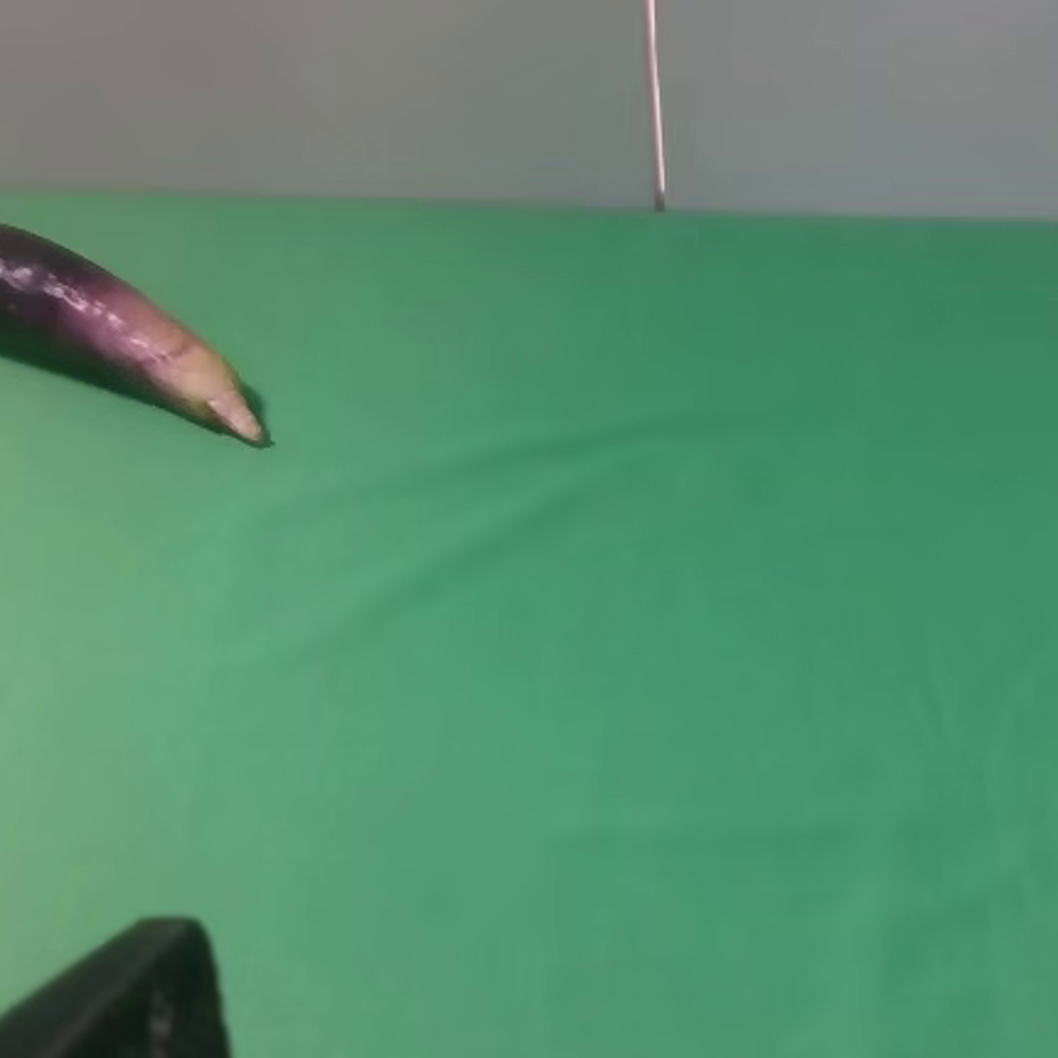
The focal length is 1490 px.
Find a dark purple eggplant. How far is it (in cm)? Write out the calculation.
Pixel: (25, 296)
Opposite edges: (89, 376), (124, 281)
Size in the image = sqrt((124 - 89)**2 + (376 - 281)**2) = 101 px
Actual size ~ 3.8 cm
Depth = focal length * actual size / size in the image = 1490 * 3.8 / 101 = 56.1 cm
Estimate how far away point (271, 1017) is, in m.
0.398
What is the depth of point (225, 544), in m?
0.525
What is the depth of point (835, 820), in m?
0.444
